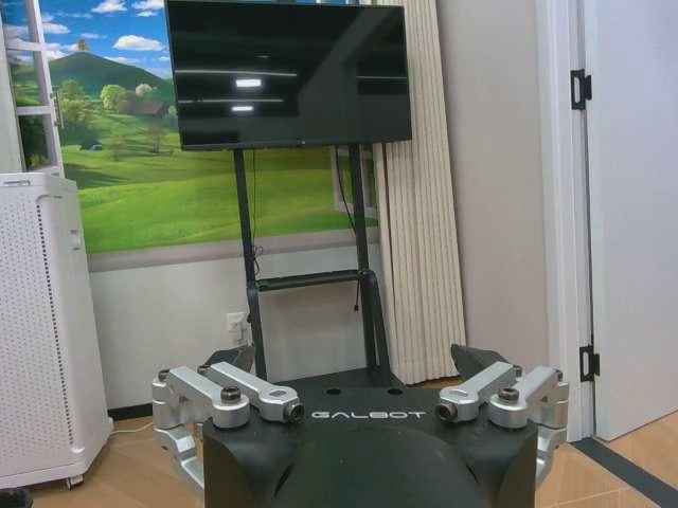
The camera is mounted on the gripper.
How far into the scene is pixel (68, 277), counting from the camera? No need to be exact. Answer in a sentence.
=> The estimated depth of pixel (68, 277) from the camera is 5 ft.
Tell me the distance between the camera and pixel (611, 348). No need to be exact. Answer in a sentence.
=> Relative to the camera, pixel (611, 348) sits at a depth of 5 ft.
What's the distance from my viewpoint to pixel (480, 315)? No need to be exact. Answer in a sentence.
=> The picture puts pixel (480, 315) at a depth of 6 ft.
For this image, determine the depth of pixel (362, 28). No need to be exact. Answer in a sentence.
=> From the viewpoint of this photo, pixel (362, 28) is 6 ft away.
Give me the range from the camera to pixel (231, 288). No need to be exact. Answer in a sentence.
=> Pixel (231, 288) sits 6 ft from the camera.
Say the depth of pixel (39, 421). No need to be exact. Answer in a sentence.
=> Pixel (39, 421) is at a depth of 4 ft.
